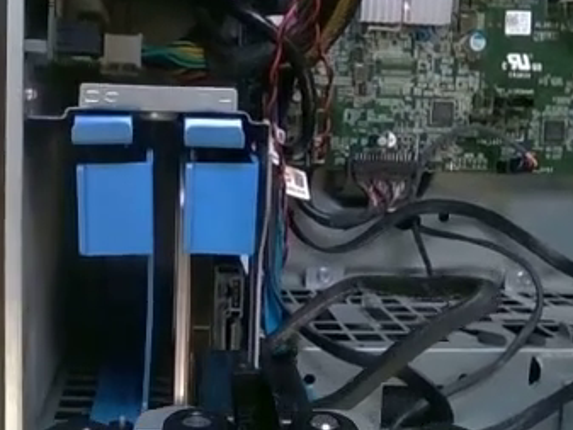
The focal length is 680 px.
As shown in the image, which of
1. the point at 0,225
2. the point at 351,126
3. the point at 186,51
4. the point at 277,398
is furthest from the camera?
the point at 351,126

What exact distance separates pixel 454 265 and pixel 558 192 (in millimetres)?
68

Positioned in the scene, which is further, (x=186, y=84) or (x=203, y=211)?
(x=186, y=84)

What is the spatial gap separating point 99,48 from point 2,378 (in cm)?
9.8

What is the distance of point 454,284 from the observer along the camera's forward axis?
0.359 meters

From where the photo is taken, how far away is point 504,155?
35.2 cm

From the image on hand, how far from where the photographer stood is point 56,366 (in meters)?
0.262

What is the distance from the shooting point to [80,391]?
25.8 cm

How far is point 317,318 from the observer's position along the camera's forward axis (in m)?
0.302

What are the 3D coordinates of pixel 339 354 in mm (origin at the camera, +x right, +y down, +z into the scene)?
(19, 51, 259)

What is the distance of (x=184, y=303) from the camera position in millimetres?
199

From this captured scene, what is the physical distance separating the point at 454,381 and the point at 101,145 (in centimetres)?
17.2

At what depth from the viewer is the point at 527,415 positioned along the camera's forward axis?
27.5cm

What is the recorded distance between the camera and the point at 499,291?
36.1cm

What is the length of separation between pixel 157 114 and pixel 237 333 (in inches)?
2.73

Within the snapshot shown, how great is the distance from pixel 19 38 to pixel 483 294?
25.9 centimetres

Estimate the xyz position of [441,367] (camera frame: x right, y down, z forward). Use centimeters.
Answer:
(5.9, 5.9, 27.6)

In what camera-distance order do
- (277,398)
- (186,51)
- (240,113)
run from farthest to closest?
(186,51)
(240,113)
(277,398)

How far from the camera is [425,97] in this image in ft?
1.115

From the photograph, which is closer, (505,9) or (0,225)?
(0,225)

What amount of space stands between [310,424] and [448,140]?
0.252 meters

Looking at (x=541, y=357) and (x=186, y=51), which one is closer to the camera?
(x=186, y=51)

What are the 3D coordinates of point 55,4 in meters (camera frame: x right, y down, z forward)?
(-0.068, -0.062, 0.188)
